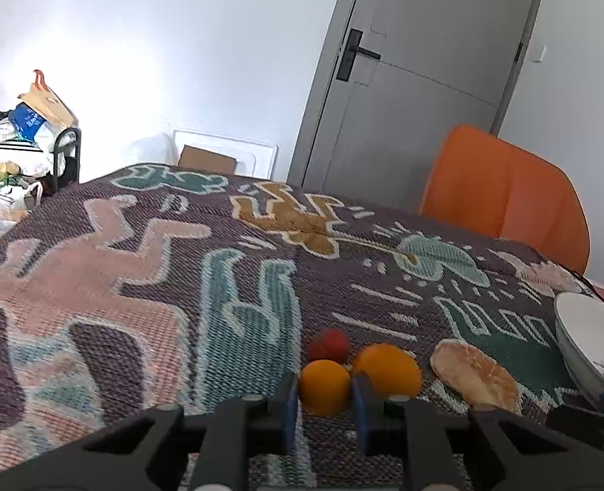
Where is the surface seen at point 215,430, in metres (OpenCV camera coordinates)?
(-0.020, 0.042, 0.080)

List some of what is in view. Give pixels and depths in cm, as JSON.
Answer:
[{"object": "small orange", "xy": [325, 387], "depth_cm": 13.0}, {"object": "red fruit", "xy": [329, 344], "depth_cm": 20.6}, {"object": "cluttered rack", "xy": [12, 148], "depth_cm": 134.8}, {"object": "orange chair", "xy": [503, 190], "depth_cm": 78.6}, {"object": "white plate", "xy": [588, 326], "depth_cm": 31.3}]

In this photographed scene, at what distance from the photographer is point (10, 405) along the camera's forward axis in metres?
0.132

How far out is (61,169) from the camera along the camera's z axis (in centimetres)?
144.7

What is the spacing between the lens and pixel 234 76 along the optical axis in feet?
4.924

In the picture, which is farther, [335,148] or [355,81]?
[335,148]

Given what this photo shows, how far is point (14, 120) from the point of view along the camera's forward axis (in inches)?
49.99

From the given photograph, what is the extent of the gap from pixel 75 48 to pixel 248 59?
815 millimetres

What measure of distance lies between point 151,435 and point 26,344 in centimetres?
14.6

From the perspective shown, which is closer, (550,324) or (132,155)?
(550,324)

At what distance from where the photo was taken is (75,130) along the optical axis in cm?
146.0

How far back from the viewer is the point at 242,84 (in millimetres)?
1519

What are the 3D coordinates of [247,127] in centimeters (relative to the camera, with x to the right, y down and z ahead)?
(-23.3, -50.3, 159.8)

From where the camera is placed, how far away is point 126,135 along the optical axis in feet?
5.143

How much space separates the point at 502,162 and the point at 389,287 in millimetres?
637

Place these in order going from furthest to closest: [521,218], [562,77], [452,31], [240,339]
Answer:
1. [452,31]
2. [562,77]
3. [521,218]
4. [240,339]

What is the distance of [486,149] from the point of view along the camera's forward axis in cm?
76.2

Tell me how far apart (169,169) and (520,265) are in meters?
0.461
